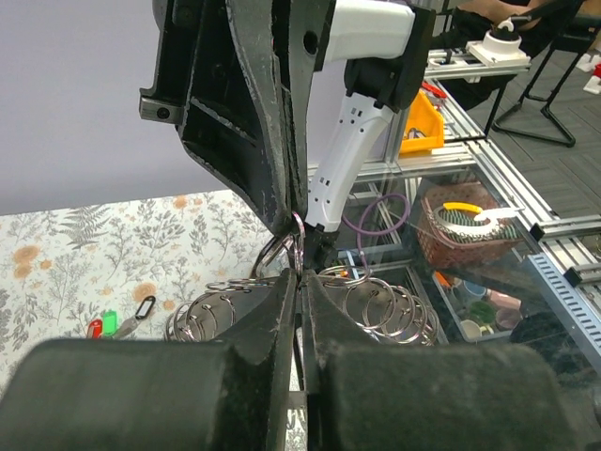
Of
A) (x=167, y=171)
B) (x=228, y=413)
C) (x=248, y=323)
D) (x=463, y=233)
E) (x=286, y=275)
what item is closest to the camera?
(x=228, y=413)

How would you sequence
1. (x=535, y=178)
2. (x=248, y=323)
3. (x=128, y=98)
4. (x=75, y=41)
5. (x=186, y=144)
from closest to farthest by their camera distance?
1. (x=248, y=323)
2. (x=186, y=144)
3. (x=75, y=41)
4. (x=128, y=98)
5. (x=535, y=178)

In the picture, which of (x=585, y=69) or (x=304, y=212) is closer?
(x=304, y=212)

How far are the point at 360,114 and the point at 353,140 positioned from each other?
0.117 ft

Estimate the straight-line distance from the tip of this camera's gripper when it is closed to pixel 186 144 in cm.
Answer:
8.2

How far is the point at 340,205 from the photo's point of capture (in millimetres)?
540

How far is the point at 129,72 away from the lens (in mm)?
646

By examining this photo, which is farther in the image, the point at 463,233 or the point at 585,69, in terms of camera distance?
the point at 585,69

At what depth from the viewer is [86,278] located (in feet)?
2.154

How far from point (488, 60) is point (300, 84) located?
4.272 feet

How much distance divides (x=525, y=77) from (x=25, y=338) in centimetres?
355.7

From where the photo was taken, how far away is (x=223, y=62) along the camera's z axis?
0.162m

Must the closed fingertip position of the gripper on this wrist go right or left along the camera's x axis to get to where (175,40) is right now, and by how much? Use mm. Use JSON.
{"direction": "left", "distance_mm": 55}

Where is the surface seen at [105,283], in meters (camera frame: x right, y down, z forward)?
(-0.354, 0.095, 0.651)

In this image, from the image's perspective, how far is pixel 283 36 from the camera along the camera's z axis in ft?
0.487

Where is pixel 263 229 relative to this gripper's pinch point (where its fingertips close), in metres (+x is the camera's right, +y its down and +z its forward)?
(-0.076, -0.020, 0.590)

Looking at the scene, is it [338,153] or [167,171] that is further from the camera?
[167,171]

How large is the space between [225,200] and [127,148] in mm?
227

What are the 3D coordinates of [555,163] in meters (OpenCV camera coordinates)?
(1.603, -0.428, 2.289)

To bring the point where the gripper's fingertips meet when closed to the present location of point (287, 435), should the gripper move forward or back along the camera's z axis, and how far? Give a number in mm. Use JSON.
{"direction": "forward", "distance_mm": 344}

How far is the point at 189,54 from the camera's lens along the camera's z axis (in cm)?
17.1

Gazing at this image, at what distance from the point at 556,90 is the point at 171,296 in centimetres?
302.4

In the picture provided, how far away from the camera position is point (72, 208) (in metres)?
0.778

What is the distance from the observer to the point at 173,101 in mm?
180

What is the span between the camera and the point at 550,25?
1.283m

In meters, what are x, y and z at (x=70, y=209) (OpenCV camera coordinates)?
(-0.496, -0.044, 0.772)

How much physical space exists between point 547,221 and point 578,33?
1.882 meters
